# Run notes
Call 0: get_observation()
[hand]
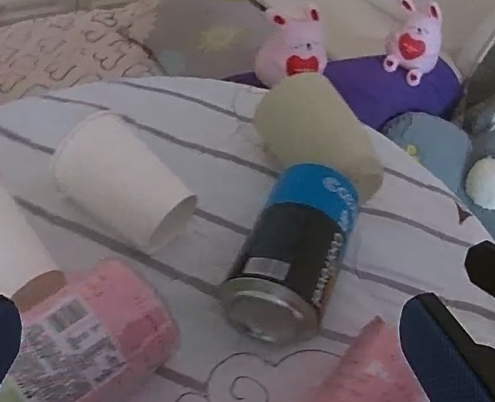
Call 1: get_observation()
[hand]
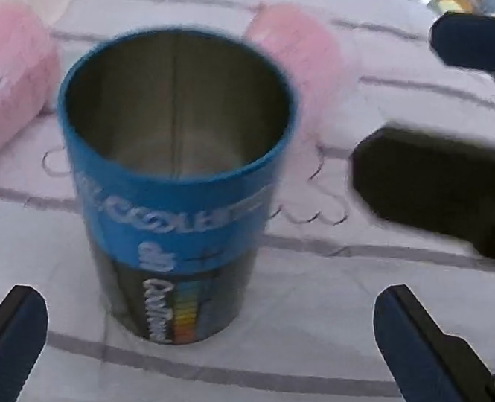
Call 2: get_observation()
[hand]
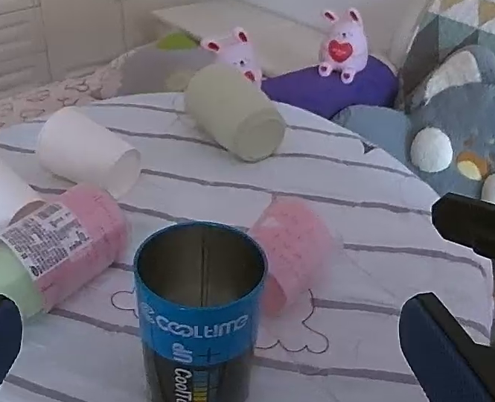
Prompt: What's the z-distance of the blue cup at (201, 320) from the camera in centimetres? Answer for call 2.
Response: 19.7

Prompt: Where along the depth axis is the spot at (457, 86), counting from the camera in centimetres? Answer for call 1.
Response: 29.2

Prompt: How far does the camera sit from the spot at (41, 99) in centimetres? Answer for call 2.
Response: 146.3

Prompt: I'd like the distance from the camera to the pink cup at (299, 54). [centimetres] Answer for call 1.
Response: 21.0

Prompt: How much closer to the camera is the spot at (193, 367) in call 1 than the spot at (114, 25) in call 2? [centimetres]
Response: 182.2

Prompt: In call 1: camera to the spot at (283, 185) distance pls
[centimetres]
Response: 23.4

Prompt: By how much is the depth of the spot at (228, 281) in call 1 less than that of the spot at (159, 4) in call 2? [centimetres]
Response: 193.3

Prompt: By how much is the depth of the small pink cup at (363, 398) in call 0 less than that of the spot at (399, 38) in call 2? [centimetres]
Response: 84.6

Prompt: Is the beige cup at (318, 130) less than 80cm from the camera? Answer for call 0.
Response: yes

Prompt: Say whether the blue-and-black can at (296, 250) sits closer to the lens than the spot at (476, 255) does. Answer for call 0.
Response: no

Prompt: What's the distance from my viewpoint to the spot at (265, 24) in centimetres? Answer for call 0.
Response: 115.4

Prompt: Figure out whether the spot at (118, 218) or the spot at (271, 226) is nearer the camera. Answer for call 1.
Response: spot at (118, 218)

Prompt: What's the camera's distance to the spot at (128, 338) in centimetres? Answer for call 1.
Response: 18.2

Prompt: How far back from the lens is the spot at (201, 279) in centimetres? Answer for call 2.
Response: 25.6

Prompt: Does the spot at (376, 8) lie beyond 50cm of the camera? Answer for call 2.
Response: yes

